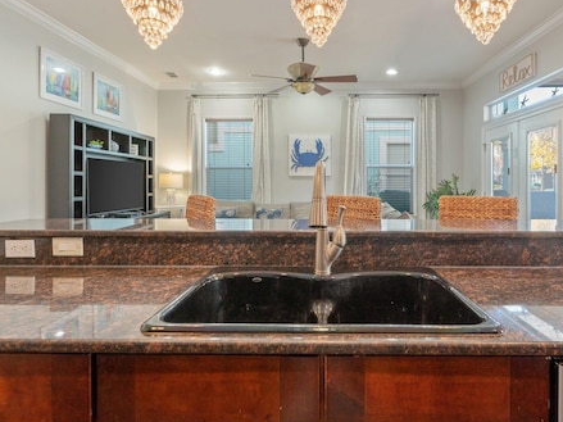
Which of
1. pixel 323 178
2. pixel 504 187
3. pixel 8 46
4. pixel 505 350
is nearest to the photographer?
pixel 505 350

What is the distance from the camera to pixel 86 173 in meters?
4.56

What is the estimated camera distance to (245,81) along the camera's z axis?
20.5ft

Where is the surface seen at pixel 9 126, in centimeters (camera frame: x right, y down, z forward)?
(-250, -79, 380)

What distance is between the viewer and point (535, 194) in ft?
13.5

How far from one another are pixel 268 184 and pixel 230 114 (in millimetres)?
1353

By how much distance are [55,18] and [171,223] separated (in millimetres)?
3628

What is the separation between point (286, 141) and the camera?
6.46 metres

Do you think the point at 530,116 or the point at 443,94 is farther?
the point at 443,94

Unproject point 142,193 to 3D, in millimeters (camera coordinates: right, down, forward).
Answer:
(-2023, -277, 5931)

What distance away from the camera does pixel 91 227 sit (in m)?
1.56

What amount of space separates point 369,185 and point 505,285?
5.41 metres

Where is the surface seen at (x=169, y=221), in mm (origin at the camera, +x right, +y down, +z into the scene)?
(-502, 44, 1826)

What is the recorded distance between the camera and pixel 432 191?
19.3ft

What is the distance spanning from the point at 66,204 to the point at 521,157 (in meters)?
5.21

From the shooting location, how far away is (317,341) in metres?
0.75

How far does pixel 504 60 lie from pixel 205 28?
3701 millimetres

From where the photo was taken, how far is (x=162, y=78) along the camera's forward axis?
6.36 meters

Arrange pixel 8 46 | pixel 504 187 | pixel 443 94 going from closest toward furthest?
pixel 8 46 → pixel 504 187 → pixel 443 94

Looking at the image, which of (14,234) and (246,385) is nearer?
(246,385)

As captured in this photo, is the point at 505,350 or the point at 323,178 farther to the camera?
the point at 323,178

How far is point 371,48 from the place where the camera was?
14.8 feet

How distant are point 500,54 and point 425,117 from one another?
162 centimetres
